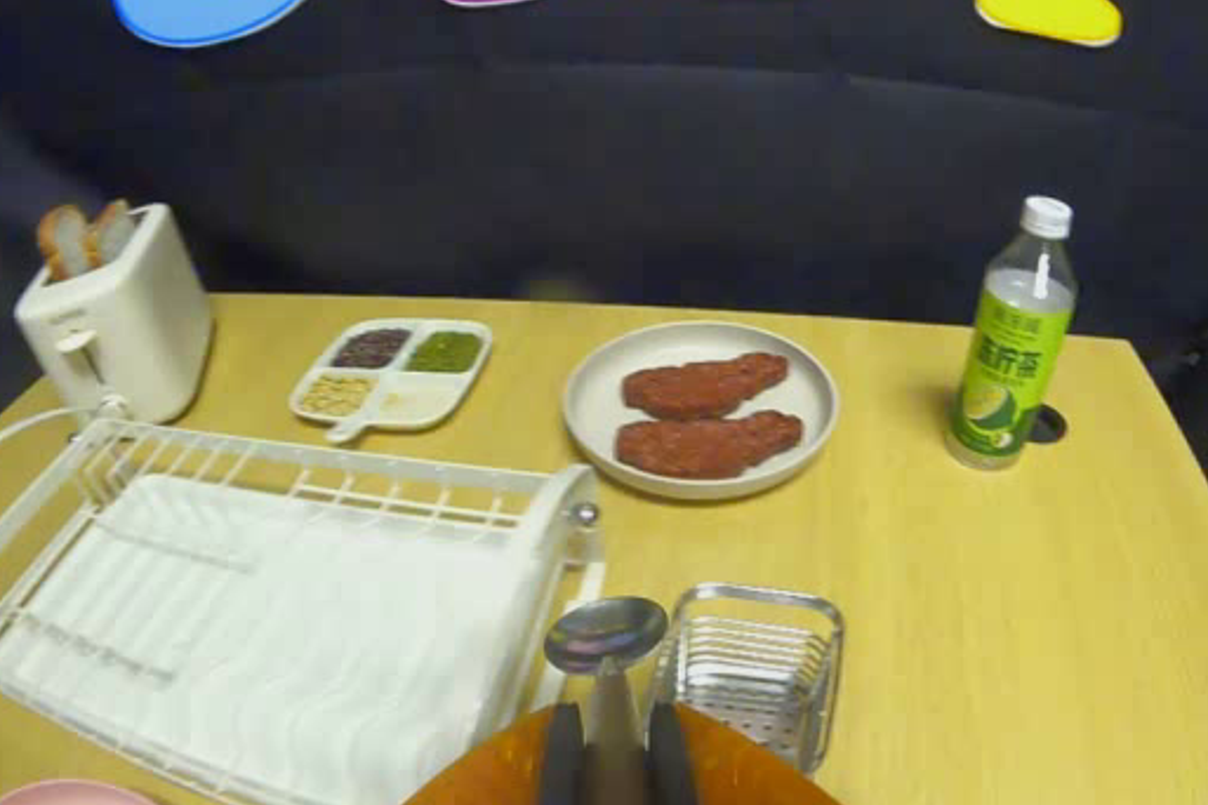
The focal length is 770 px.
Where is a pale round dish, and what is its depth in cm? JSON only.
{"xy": [705, 410], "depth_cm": 56.4}
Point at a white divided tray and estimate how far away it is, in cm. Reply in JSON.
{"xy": [392, 375], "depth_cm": 62.6}
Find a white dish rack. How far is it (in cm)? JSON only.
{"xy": [255, 596], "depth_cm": 42.9}
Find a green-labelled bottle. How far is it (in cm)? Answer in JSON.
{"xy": [1013, 337], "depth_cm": 43.8}
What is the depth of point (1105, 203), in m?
0.672
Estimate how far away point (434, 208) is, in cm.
77.3
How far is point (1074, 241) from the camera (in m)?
0.707
